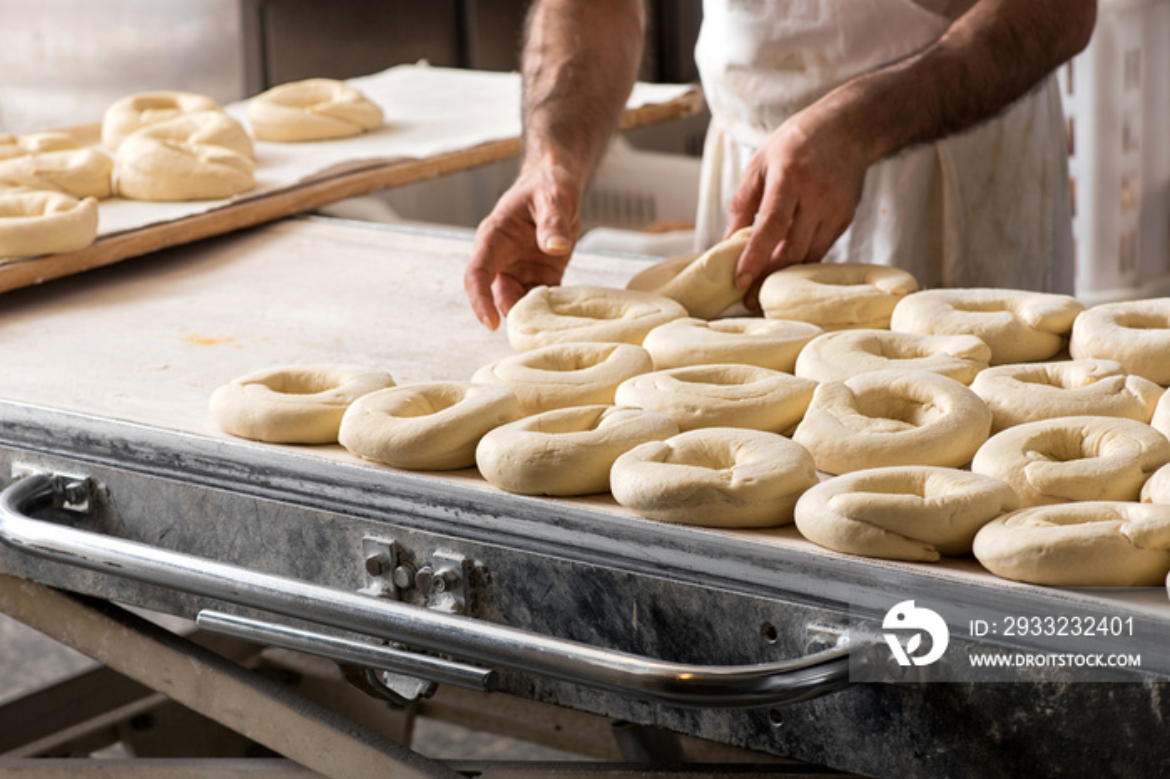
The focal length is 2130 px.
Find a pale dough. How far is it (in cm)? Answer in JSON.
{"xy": [901, 512], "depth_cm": 123.2}
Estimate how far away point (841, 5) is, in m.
1.835
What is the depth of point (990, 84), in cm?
172.1
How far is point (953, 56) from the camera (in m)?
1.709
